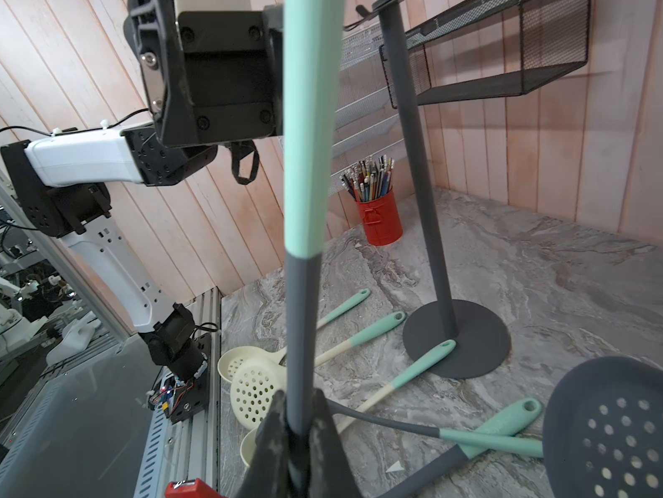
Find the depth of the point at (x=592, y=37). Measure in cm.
46.8 cm.

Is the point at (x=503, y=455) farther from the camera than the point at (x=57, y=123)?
No.

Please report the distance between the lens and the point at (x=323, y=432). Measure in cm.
7.3 cm.

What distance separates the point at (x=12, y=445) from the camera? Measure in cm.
58.0 cm.

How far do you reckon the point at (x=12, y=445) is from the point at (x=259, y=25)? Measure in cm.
98.8 cm.

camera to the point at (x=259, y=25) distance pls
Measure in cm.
16.4 cm.

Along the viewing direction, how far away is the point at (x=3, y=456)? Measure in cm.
55.7 cm.

